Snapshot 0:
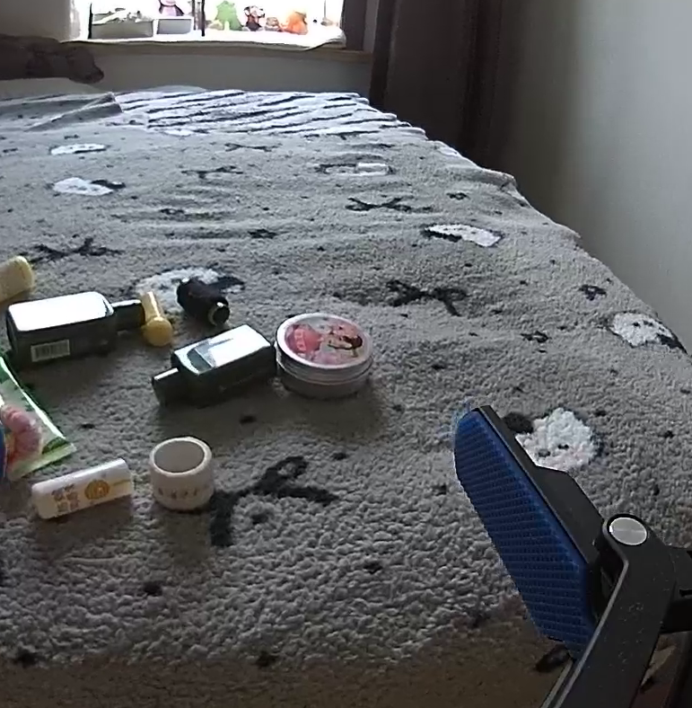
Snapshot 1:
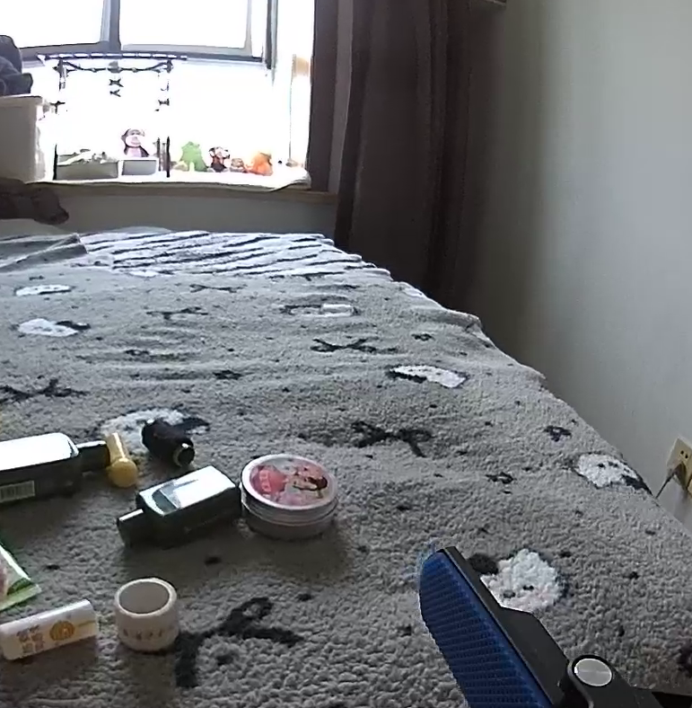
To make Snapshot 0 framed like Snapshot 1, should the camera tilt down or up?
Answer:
up
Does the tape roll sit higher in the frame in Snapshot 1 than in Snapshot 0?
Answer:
no
